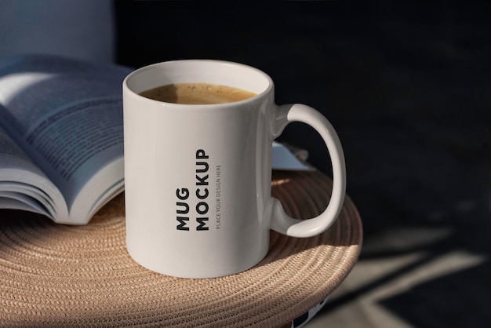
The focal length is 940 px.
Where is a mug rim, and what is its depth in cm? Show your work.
Pixel: (199, 62)
Edge pixels: (124, 79), (273, 82)
Apparent size = sqrt((273 - 124)^2 + (82 - 79)^2) = 149 px
Real size ≈ 8.0 cm
Depth = focal length * real size / apparent size = 940 * 8.0 / 149 = 50.5 cm
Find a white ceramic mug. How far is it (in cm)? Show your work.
Pixel: (211, 171)
Edge pixels: (209, 61), (211, 276)
Apparent size = sqrt((211 - 209)^2 + (276 - 61)^2) = 215 px
Real size ≈ 11.3 cm
Depth = focal length * real size / apparent size = 940 * 11.3 / 215 = 49.4 cm
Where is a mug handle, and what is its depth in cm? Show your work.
Pixel: (336, 165)
Edge pixels: (311, 108), (311, 235)
Apparent size = 235 - 108 = 127 px
Real size ≈ 6.9 cm
Depth = focal length * real size / apparent size = 940 * 6.9 / 127 = 51.1 cm
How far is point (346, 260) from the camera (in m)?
0.53
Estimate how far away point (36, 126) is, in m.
0.61
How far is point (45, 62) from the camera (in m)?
0.71
